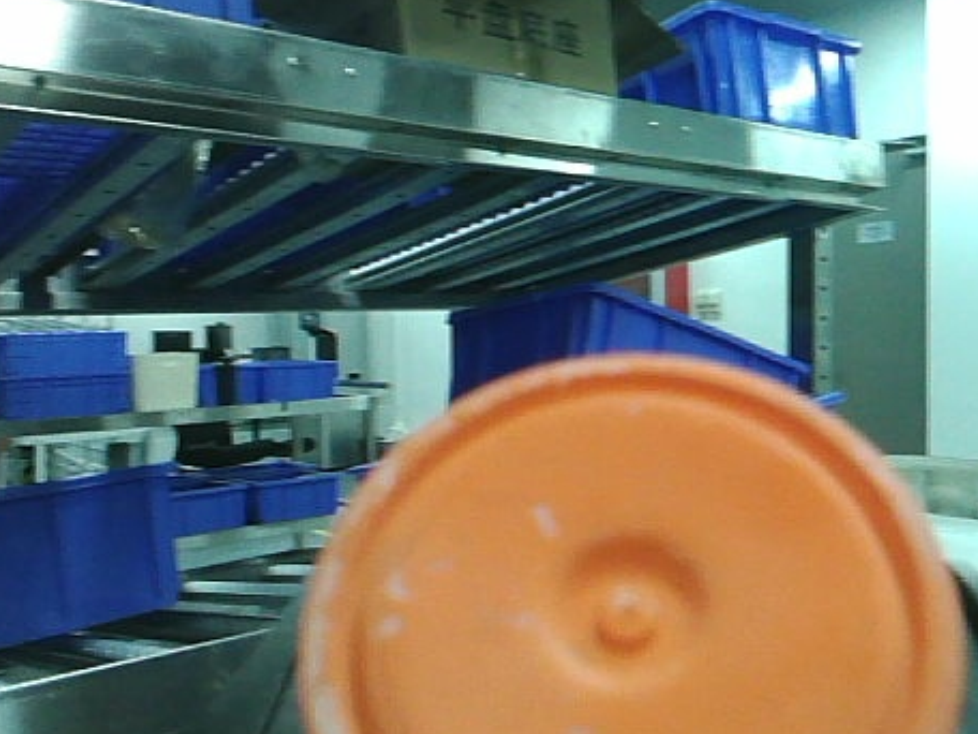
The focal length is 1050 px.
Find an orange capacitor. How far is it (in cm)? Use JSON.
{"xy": [631, 640], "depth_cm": 8.1}
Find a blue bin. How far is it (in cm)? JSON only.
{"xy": [756, 65], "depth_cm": 147.4}
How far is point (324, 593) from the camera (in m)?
0.084
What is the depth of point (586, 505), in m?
0.087
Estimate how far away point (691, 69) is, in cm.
147.4
